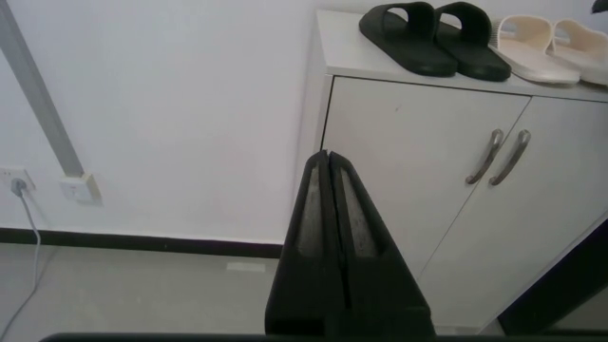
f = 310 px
* **the cabinet near x=408, y=152 distance from lens:** 34.5 centimetres
* **the surface at x=228, y=148 camera range:** 61.5 centimetres
* **nearer to lens (the surface at x=184, y=69 / the surface at x=209, y=230):** the surface at x=184, y=69
